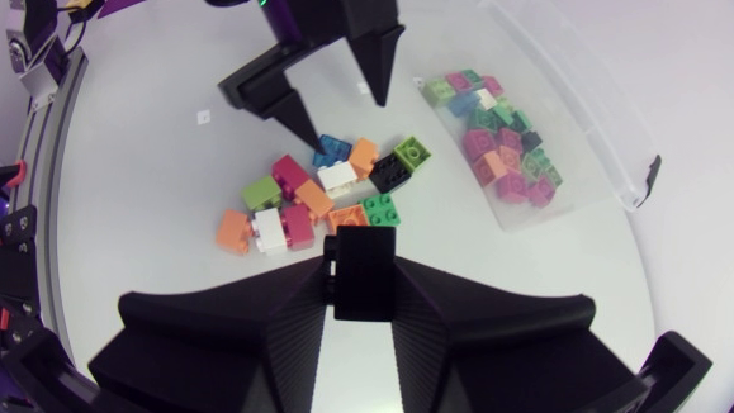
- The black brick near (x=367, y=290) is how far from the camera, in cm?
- 9.1 cm
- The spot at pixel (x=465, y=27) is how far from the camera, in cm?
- 23.8 cm
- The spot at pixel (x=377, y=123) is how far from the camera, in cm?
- 32.5 cm
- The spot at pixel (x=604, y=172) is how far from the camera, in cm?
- 16.1 cm
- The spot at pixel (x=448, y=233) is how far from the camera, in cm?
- 29.5 cm
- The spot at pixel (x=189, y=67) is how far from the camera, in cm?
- 29.3 cm
